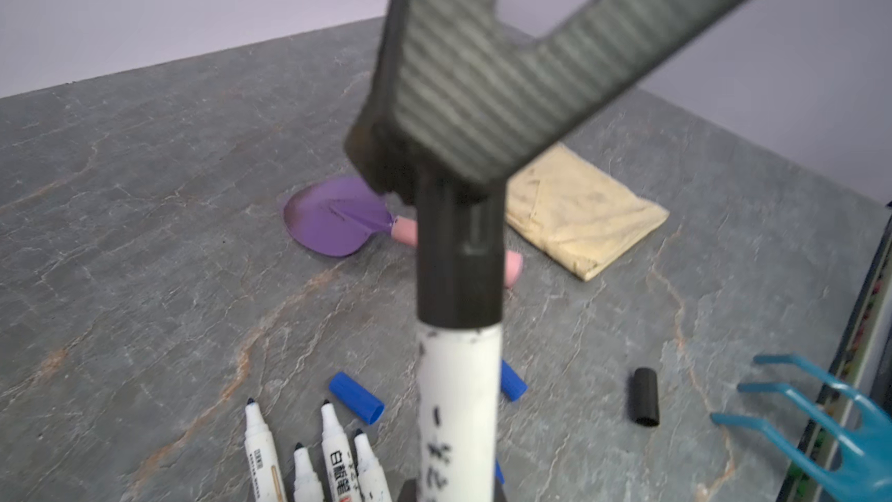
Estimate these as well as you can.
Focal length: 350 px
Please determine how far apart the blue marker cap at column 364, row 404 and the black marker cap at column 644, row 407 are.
The estimated distance from the black marker cap at column 644, row 407 to the blue marker cap at column 364, row 404 is 171 millimetres.
